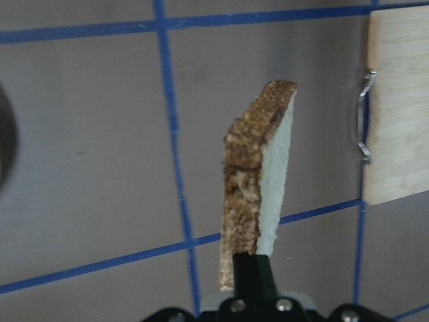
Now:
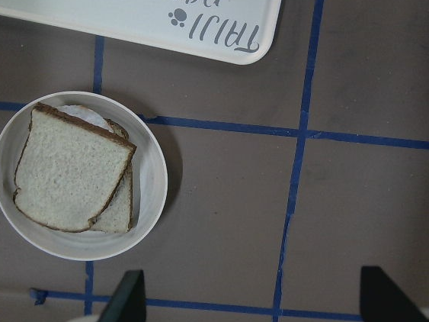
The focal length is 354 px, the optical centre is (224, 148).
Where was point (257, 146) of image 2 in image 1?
[107, 53]
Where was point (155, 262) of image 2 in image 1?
[18, 234]
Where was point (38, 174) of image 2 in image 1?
out of view
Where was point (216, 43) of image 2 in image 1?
out of view
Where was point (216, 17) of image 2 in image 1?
out of view
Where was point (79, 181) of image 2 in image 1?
out of view
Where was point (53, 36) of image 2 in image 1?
out of view
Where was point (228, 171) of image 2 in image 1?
[77, 95]
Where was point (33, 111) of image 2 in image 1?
out of view
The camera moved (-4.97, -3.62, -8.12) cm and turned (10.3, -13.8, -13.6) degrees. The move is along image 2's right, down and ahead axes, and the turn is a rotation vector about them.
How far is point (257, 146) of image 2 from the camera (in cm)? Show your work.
In image 1: (107, 53)
Lens distortion: small
Without the rotation = (107, 53) rotated by (-10.3, 13.8, 13.6) degrees = (214, 108)
Disparity in x = 214 - 257 = -43 px
Pixels from centre = 214 - 224 = -10 px
Depth = (focal length · move right - pixels from centre · move ahead) / disparity = (354 · (-4.97) - (-10) · (-8.12)) / (-43) = (-1759.38 - 81.2) / (-43) = -1840.58 / (-43) = 42.8 cm
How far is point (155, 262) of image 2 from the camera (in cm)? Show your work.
In image 1: (18, 234)
Lens distortion: small
Without the rotation = (18, 234) rotated by (-10.3, 13.8, 13.6) degrees = (93, 252)
Disparity in x = 93 - 155 = -62 px
Pixels from centre = 93 - 224 = -131 px
Depth = (focal length · move right - pixels from centre · move ahead) / disparity = (354 · (-4.97) - (-131) · (-8.12)) / (-62) = (-1759.38 - 1063.72) / (-62) = -2823.1 / (-62) = 45.5 cm
